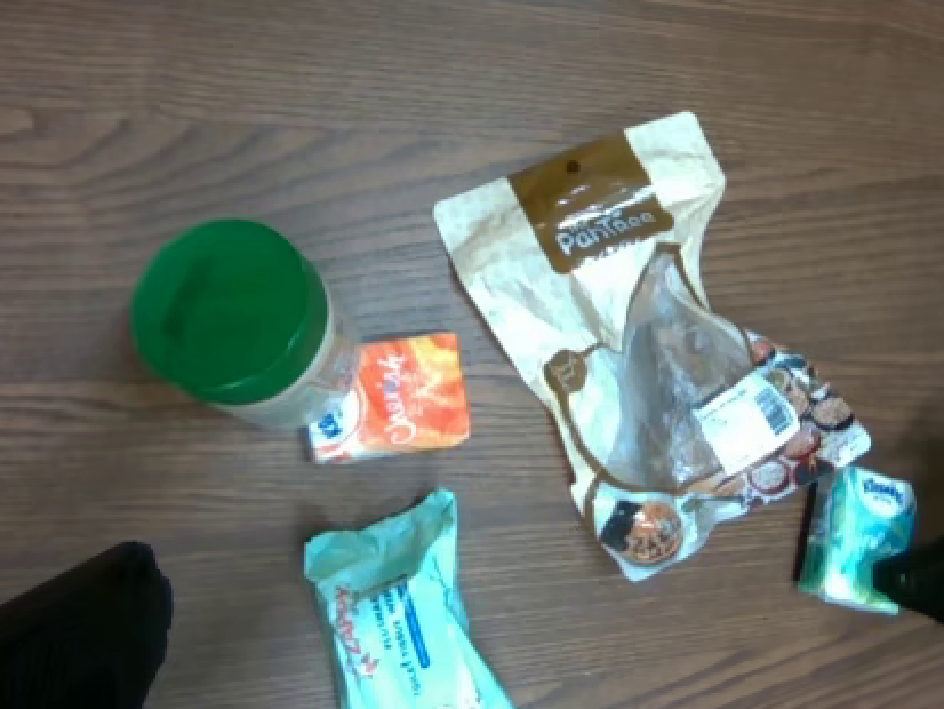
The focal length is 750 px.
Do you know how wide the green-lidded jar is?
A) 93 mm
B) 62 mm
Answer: B
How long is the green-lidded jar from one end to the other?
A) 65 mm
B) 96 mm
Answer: B
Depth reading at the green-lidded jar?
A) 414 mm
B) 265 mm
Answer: B
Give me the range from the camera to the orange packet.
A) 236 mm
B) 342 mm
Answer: B
